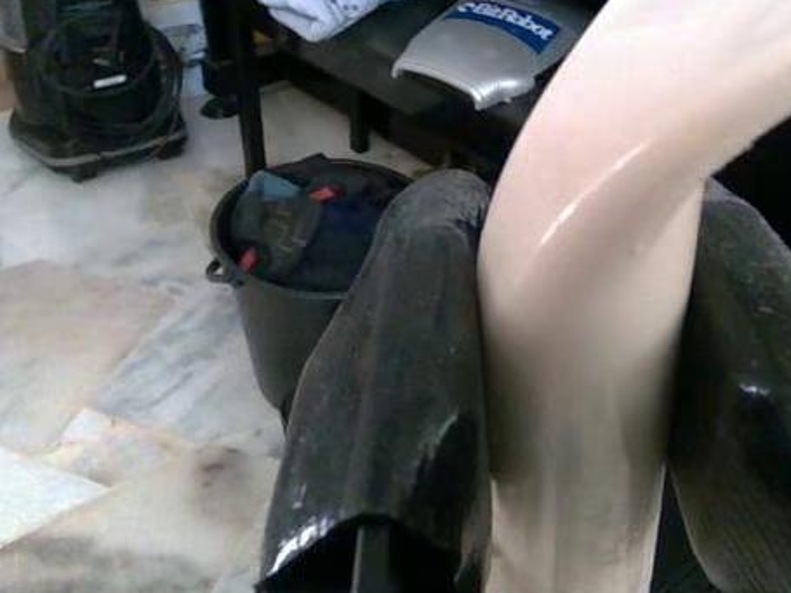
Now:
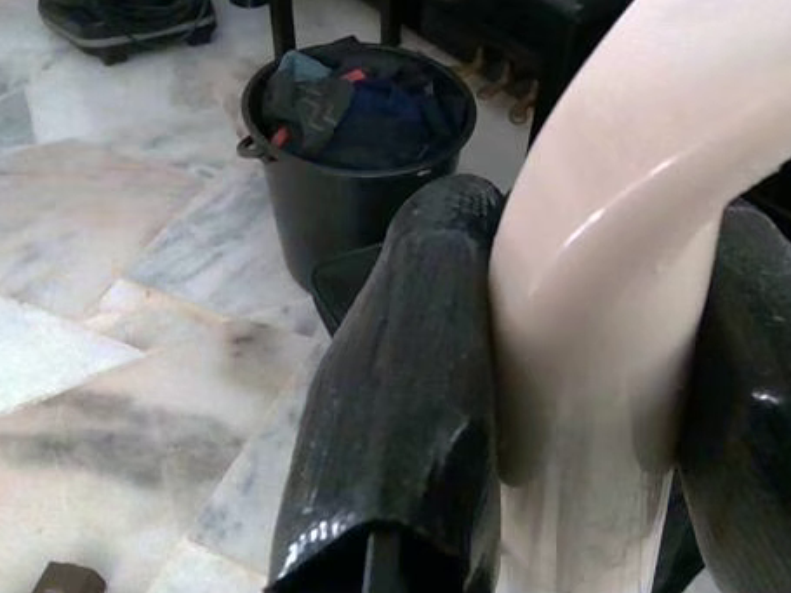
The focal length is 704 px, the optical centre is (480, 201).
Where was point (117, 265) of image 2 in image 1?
[81, 393]
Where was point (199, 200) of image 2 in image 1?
[168, 319]
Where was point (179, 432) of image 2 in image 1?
[145, 576]
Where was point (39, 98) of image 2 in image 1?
[6, 219]
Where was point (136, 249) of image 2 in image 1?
[102, 375]
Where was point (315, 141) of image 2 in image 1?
[284, 264]
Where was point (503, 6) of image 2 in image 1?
[466, 118]
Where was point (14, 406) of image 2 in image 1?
out of view
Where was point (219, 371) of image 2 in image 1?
[188, 503]
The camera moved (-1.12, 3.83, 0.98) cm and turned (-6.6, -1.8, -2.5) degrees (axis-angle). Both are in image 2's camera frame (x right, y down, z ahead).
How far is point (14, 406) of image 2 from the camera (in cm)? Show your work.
Match in image 1: out of view, so can't triangulate
Estimated depth ≈ 84.7 cm
